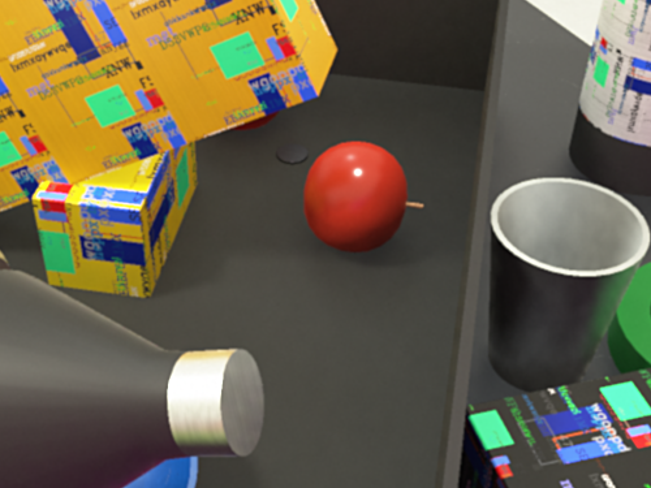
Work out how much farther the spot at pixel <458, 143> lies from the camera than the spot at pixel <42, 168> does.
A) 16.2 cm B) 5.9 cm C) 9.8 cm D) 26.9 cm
A

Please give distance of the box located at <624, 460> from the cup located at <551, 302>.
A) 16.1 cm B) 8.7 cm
B

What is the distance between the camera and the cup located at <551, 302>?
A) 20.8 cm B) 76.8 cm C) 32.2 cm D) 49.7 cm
D

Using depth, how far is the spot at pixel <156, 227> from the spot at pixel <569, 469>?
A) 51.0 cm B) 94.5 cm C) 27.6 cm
C

